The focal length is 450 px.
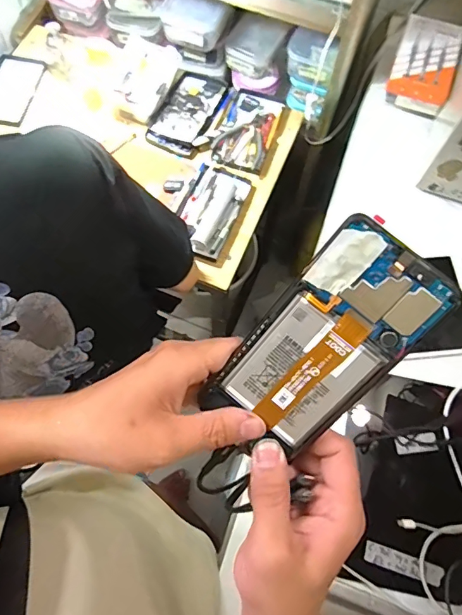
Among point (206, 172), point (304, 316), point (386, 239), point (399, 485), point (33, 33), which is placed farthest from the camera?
point (33, 33)

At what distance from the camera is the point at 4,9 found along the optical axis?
1.13 meters

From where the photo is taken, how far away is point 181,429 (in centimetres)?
26.7

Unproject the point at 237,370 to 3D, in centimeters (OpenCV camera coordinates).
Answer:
(0.4, 4.0, 28.1)

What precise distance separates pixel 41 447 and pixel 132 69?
84.8 centimetres

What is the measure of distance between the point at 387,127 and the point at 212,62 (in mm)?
444

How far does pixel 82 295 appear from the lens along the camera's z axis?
2.172 ft

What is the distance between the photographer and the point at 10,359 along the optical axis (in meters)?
0.57

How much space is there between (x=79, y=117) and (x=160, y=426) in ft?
2.80

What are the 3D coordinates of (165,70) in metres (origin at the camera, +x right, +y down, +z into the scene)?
(-0.131, -0.474, 0.884)

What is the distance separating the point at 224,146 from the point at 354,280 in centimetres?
72.9

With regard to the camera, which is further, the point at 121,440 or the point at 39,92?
the point at 39,92

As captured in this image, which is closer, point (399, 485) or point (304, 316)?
point (304, 316)

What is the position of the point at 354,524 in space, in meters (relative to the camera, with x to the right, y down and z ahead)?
(0.073, 0.130, 0.271)

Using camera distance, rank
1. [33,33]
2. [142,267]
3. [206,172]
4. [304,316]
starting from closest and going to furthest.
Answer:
[304,316], [142,267], [206,172], [33,33]

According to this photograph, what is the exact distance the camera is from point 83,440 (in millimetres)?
263

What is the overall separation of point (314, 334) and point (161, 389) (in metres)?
0.10

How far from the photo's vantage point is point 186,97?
926 mm

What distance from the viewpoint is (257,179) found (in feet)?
2.90

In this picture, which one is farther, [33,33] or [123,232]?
[33,33]

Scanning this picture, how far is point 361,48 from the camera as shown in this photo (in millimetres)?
972

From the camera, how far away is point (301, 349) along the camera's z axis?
26.4cm

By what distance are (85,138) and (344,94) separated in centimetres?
68.8
